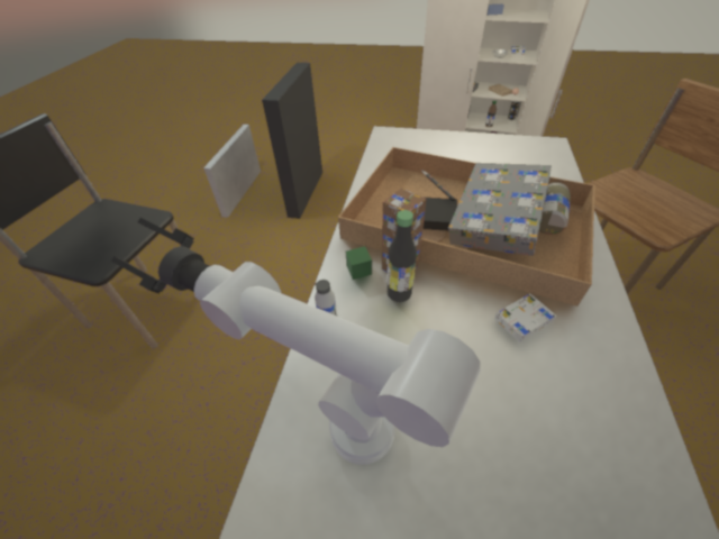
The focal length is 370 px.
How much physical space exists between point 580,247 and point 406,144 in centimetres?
70.5

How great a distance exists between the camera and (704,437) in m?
1.325

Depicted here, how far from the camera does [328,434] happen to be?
0.651 m

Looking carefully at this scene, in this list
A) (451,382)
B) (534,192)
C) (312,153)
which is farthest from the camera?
(312,153)

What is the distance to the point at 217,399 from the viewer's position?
1.481 m

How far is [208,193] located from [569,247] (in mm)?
2243

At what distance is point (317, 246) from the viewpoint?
2.091m

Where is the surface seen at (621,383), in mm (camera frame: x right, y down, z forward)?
(500, 217, 699)

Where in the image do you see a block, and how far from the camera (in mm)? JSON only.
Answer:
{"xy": [358, 263], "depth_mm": 869}

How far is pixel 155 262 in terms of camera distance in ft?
6.700

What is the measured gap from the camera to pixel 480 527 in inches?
21.67

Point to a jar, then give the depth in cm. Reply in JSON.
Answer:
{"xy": [555, 209], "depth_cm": 94.1}

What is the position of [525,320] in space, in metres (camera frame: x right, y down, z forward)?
(0.351, 0.108, 0.778)

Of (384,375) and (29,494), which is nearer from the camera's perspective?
(384,375)

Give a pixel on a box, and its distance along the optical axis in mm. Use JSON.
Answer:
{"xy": [501, 208], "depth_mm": 901}

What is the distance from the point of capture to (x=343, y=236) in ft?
3.274

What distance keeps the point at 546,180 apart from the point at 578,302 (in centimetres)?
32.4

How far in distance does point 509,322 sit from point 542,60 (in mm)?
2028

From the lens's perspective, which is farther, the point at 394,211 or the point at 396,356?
the point at 394,211

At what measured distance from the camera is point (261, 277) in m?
0.588
